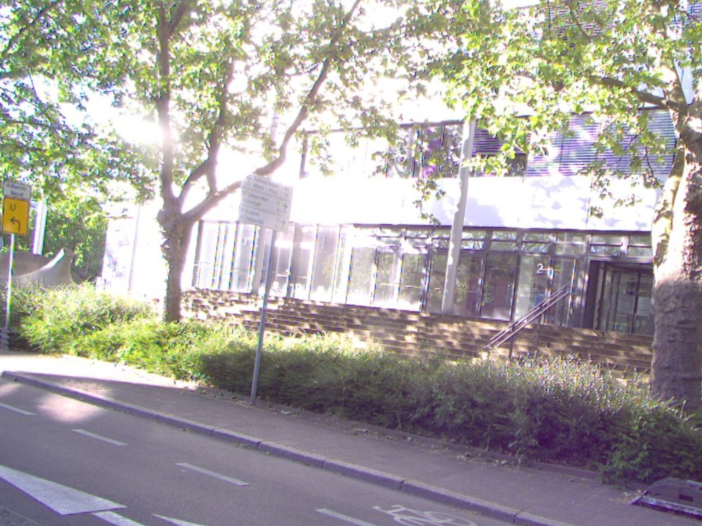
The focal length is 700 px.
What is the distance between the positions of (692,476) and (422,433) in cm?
367

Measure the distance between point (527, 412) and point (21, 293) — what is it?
13.0 meters

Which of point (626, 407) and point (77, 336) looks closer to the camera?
point (626, 407)

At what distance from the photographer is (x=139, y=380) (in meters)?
13.3

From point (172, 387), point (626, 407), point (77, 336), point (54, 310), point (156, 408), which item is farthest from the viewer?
point (54, 310)

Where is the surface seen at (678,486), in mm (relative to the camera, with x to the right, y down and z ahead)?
(3427, 2240, 6741)

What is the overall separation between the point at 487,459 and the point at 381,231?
19401mm

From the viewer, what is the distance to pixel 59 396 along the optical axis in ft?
37.9

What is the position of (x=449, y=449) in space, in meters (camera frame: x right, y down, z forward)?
(1.33, 2.41, 9.16)

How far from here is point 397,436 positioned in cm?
974

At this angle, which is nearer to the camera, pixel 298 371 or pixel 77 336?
pixel 298 371

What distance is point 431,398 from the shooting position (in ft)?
31.4

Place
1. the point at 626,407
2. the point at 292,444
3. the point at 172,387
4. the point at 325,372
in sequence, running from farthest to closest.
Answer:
the point at 172,387 > the point at 325,372 > the point at 292,444 > the point at 626,407

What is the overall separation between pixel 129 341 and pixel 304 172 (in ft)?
57.8

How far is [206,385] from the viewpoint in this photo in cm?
1280

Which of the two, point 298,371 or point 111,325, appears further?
point 111,325

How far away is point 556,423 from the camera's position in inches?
328

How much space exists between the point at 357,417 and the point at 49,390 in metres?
5.05

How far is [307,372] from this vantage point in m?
11.8

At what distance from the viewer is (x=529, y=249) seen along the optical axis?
24.1 metres

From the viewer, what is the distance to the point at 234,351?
12.9m

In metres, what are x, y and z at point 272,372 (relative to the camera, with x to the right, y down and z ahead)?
(-1.28, 1.76, 11.81)

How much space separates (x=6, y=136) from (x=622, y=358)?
1818 cm
